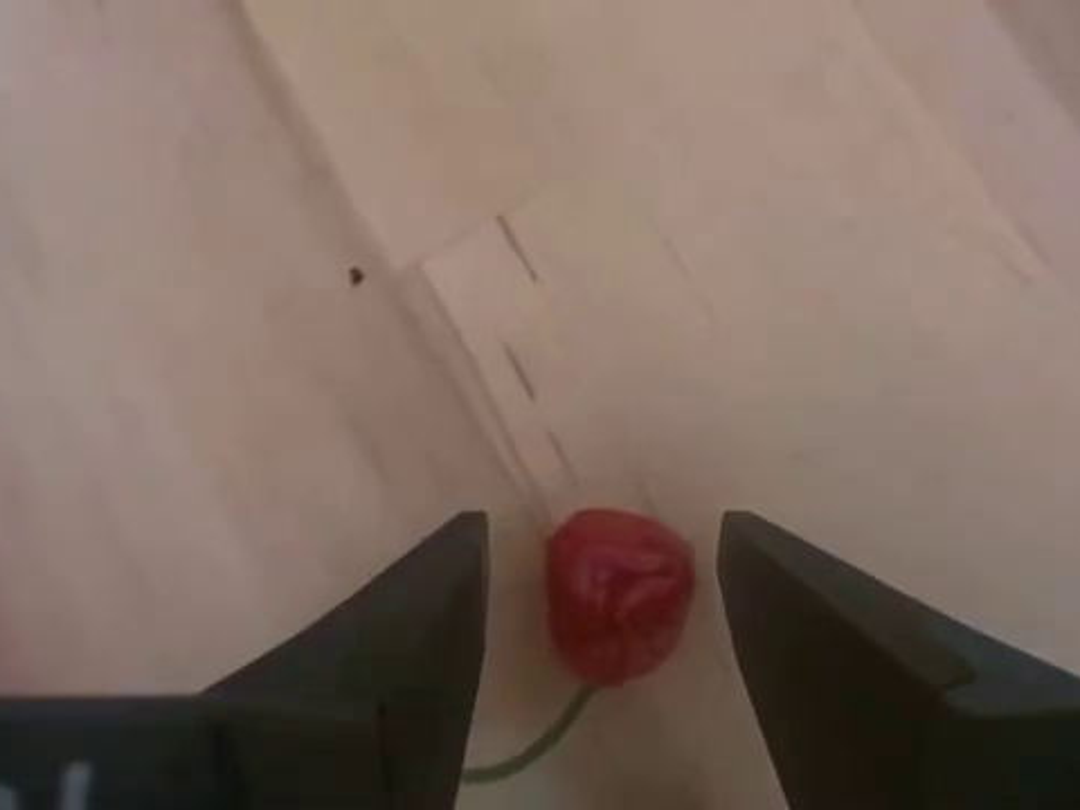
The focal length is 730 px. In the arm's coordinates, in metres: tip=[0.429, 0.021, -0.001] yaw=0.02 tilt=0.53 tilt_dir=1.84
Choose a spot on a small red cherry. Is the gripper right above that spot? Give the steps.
Small red cherry: pixel (619, 590)
Where the gripper would land: (614, 532)
Error right in the image ≈ 0.001 m
Error up in the image ≈ -0.008 m
Image right, in the arm's axes = (cos(yaw), sin(yaw)) = (cos(0.02), sin(0.02)) = (1.000, 0.020)
Image up, in the arm's axes = (-sin(yaw), cos(yaw)) = (-0.020, 1.000)
Move = error right × image right + error up × image up = 0.001 × (1.000, 0.020) + (-0.008) × (-0.020, 1.000) = (0.001, -0.008) m
New position = tip + move = (0.429, 0.021) + (0.001, -0.008) = (0.430, 0.013) m
Length of the move = √(0.001² + (-0.008)²) = 0.008 m
Lined up (within 0.02 m)? 0.008 < 0.02, so yes
